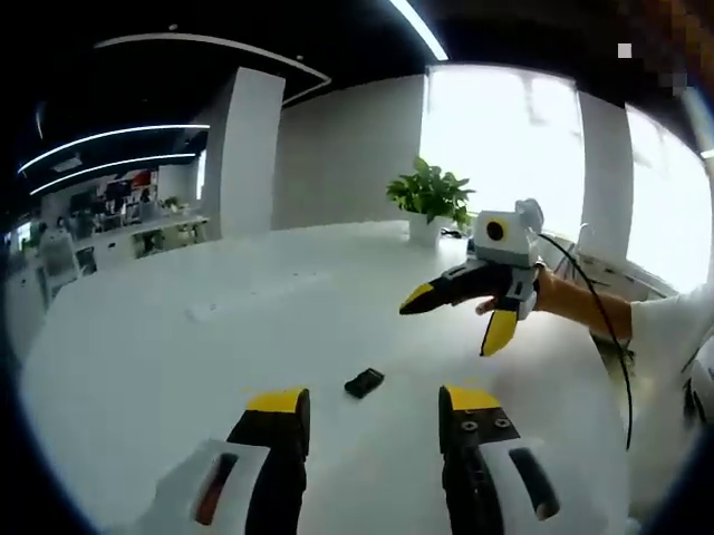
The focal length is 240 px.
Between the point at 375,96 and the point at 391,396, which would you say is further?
the point at 375,96

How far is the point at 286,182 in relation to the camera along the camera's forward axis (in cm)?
327.0

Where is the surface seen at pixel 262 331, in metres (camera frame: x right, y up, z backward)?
(-0.140, -0.068, -0.292)

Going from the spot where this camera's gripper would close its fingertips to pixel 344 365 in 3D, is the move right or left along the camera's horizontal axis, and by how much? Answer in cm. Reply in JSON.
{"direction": "left", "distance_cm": 2.3}

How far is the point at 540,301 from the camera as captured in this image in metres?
0.24

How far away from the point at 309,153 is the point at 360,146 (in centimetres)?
85.8

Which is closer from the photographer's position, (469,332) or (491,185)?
(469,332)

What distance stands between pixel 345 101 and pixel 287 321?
3116 mm

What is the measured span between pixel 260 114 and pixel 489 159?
8.363 ft

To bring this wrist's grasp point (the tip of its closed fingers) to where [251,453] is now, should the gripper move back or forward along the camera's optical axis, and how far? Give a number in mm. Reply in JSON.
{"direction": "back", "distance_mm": 71}

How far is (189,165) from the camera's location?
13.967 feet

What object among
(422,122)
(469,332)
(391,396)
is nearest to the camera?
(391,396)

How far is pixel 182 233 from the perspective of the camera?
3.04m

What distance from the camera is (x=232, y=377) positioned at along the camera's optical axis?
0.20 meters

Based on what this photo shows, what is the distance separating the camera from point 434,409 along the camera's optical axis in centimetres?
19.5

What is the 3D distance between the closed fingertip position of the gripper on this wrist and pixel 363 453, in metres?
0.09

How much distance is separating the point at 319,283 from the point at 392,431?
34.2 cm

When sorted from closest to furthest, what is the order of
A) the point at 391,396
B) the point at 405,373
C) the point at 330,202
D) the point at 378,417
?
the point at 378,417 < the point at 391,396 < the point at 405,373 < the point at 330,202

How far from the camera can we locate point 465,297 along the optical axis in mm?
262

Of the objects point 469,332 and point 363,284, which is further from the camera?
point 363,284

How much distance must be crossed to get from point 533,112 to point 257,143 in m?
2.99

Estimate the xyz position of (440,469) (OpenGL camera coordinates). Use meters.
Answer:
(0.056, -0.146, -0.133)

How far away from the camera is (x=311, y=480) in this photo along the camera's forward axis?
0.12 meters

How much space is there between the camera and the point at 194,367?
0.665ft

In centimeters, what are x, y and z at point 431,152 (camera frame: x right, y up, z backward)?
(67.0, 134.4, -215.4)

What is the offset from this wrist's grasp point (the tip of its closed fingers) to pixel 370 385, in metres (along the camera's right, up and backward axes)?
(0.006, -0.053, -0.094)

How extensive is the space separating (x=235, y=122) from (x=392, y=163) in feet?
6.02
